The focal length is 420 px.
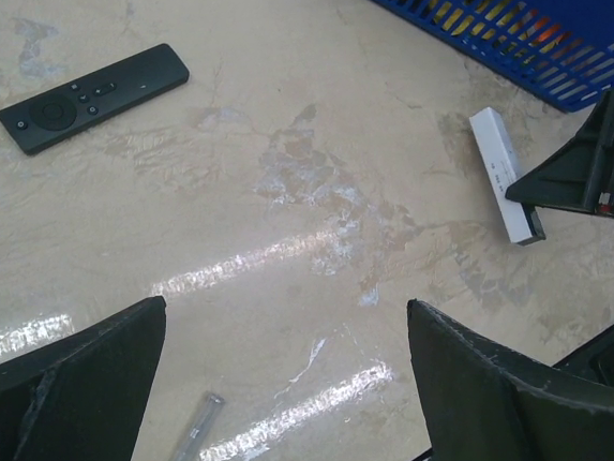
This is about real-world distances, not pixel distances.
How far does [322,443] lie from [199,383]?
0.11m

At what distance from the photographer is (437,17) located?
0.49m

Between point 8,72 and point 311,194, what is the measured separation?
0.874 feet

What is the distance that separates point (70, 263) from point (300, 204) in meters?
0.19

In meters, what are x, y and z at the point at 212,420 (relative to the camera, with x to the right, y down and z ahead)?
(-0.071, 0.142, 0.308)

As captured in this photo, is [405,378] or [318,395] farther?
[405,378]

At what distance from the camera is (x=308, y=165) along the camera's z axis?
0.40m

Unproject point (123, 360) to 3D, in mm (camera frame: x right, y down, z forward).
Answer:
(-50, 35, 112)

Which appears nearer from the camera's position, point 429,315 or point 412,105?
point 429,315

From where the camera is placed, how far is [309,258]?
0.37 m

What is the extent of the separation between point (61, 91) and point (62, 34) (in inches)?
2.55

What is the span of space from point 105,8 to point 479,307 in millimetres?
454

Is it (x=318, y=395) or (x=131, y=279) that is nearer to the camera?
(x=131, y=279)

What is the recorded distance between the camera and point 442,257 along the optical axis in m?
0.42

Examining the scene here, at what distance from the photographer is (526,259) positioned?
45.7 centimetres

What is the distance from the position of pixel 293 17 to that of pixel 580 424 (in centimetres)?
46.9

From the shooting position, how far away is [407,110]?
1.517 ft

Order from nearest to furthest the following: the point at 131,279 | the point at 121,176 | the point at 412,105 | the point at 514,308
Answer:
the point at 131,279 → the point at 121,176 → the point at 514,308 → the point at 412,105

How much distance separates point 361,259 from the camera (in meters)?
0.39

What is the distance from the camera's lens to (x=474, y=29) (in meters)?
0.48

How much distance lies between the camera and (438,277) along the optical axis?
16.21 inches

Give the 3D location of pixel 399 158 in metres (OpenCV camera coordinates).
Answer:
(0.097, -0.076, 0.439)

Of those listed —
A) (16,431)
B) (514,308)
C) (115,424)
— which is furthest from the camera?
(514,308)
